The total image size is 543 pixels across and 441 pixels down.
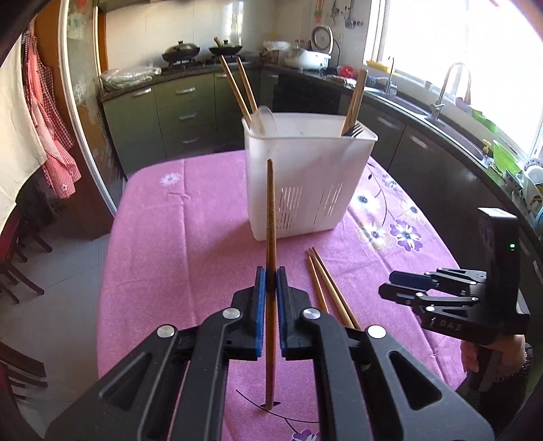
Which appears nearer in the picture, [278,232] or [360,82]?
[360,82]

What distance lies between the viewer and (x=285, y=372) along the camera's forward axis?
178mm

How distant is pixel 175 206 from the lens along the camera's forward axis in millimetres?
328

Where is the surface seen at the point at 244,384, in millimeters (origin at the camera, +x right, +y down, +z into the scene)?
(-26, 167, 166)

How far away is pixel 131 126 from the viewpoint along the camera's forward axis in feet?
3.923

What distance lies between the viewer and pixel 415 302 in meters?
0.151

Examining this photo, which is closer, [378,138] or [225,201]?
[225,201]

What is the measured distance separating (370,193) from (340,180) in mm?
192

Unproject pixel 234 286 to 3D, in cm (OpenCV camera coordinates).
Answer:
(-4.3, 7.8, 24.4)

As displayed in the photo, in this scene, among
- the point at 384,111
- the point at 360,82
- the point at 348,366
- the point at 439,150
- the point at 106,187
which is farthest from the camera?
the point at 106,187

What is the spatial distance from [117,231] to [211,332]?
31.8 centimetres

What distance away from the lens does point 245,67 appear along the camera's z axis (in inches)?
52.25

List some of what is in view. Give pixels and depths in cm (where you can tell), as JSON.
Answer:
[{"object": "pink tablecloth", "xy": [170, 244], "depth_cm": 27.6}, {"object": "white plastic utensil holder", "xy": [305, 176], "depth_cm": 21.5}, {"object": "brown chopstick", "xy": [270, 217]}, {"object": "sink", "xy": [459, 137]}]

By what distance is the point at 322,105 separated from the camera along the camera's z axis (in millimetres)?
1052

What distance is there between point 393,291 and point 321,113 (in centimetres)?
117.1

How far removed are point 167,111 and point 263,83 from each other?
2.628 feet

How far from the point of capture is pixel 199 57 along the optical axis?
138.7 cm

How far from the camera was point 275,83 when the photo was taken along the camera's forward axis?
130.9 centimetres
